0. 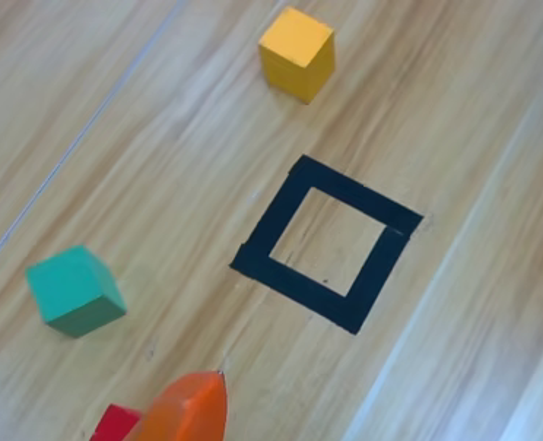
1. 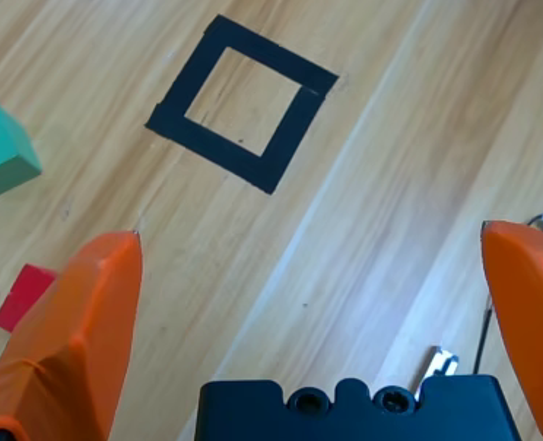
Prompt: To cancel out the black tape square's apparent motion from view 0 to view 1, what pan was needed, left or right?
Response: Left

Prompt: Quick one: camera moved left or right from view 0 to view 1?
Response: Right

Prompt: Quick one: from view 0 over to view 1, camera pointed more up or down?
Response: Down

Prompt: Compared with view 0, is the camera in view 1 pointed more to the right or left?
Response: Right

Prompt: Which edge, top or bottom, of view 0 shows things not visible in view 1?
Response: Top

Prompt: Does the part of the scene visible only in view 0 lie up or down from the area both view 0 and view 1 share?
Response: Up

